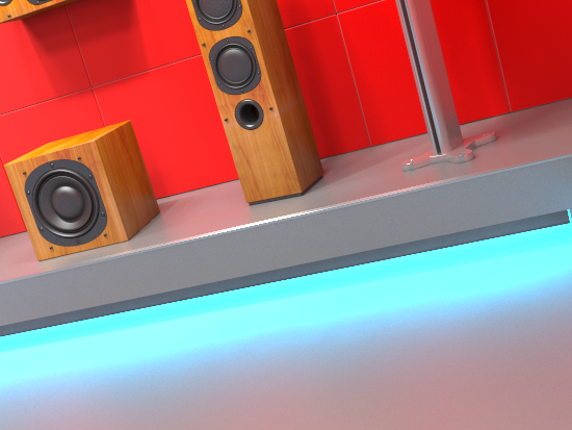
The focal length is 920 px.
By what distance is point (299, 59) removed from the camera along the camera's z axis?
3435 millimetres

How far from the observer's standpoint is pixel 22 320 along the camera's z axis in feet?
10.0

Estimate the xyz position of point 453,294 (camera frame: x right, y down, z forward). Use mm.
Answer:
(446, 212, 2514)

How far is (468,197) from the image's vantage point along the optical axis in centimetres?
266

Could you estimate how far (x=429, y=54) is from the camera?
9.38 feet

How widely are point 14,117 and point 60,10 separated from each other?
0.49 m

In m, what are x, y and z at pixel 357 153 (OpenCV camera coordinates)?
(0.26, -0.22, 3.44)

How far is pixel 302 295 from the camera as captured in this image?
285cm

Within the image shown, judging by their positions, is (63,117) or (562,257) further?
(63,117)

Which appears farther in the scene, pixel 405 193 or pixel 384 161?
pixel 384 161

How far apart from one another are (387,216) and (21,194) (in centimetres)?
127

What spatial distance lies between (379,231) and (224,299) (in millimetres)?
599

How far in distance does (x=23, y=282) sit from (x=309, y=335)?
1.08 metres

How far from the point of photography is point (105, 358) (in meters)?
2.77

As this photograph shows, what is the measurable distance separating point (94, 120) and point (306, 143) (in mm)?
1008

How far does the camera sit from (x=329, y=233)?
2.77m

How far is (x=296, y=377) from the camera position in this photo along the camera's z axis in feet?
7.40

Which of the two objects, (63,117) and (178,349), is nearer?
(178,349)

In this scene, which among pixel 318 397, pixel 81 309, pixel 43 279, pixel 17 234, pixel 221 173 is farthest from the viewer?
pixel 17 234

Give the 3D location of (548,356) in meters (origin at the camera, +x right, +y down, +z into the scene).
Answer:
(0.55, 0.30, 2.01)

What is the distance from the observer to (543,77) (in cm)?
330

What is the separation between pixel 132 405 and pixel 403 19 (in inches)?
54.9

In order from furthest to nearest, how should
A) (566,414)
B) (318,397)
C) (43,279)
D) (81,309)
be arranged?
(81,309) > (43,279) > (318,397) > (566,414)
